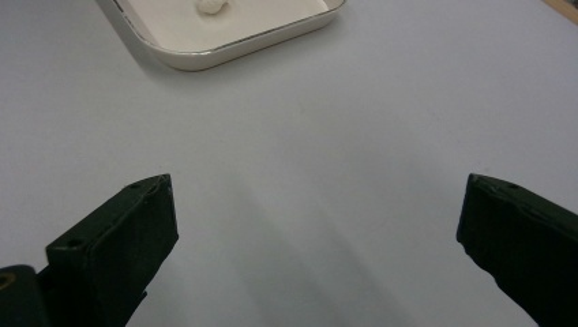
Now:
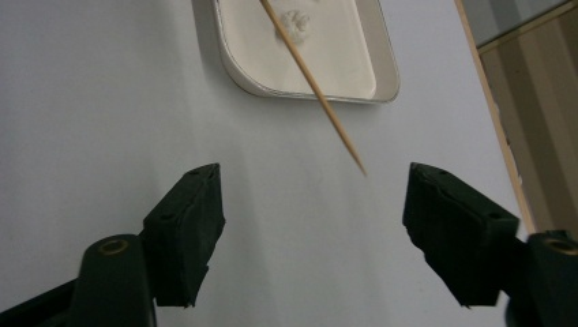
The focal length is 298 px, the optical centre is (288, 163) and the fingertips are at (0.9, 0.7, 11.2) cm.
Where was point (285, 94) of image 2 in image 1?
[218, 48]
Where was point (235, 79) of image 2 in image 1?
[170, 64]
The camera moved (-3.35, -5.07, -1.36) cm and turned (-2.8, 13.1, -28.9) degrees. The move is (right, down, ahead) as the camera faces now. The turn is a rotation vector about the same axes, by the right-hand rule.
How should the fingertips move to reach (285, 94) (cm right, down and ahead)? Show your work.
In image 1: (218, 48)
Lens distortion: small
Corrected for the turn = (218, 48) rotated by (2.8, -13.1, 28.9) degrees = (218, -15)
Parallax in y = -15 - 94 = -109 px
Pixels from centre = -15 - 163 = -178 px
Depth = (focal length * move down - pixels from centre * move ahead) / parallax = (298 * (-5.07) - (-178) * (-1.36)) / (-109) = (-1510.86 - 242.08) / (-109) = -1752.94 / (-109) = 16.1 cm
Right of the camera = (x - centre x) * depth / focal length = (285 - 288) * 16.1 / 298 = -0.2 cm
Down from the camera = (y - centre y) * depth / focal length = (94 - 163) * 16.1 / 298 = -3.7 cm
From the fingertips = (right, down, depth) - fingertips = (-0.2, -3.7, 16.1) - (0.9, 0.7, 11.2) = (-1.1, -4.4, 4.9) cm
Is that point where the fingertips would close? no
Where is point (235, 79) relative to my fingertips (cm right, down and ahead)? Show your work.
In image 1: (170, 64)
Lens distortion: small
Corrected for the turn = (170, 64) rotated by (2.8, -13.1, 28.9) degrees = (160, -32)
Parallax in y = -32 - 79 = -111 px
Pixels from centre = -32 - 163 = -195 px
Depth = (focal length * move down - pixels from centre * move ahead) / parallax = (298 * (-5.07) - (-195) * (-1.36)) / (-111) = (-1510.86 - 265.2) / (-111) = -1776.06 / (-111) = 16.0 cm
Right of the camera = (x - centre x) * depth / focal length = (235 - 288) * 16.0 / 298 = -2.8 cm
Down from the camera = (y - centre y) * depth / focal length = (79 - 163) * 16.0 / 298 = -4.5 cm
From the fingertips = (right, down, depth) - fingertips = (-2.8, -4.5, 16.0) - (0.9, 0.7, 11.2) = (-3.7, -5.2, 4.8) cm
Is that point where the fingertips would close? no
